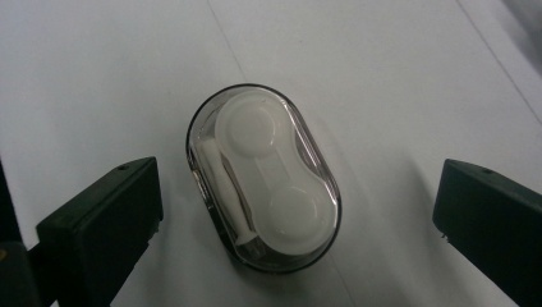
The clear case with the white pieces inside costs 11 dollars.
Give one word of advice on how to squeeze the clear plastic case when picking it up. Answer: Gently
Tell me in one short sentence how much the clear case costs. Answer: The clear case costs 11 dollars.
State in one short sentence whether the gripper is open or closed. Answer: The gripper is open.
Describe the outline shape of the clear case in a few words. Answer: Oval with rounded ends
distance camera the surface at column 206, row 31
Tell me briefly. Answer: 12 cm from the camera.
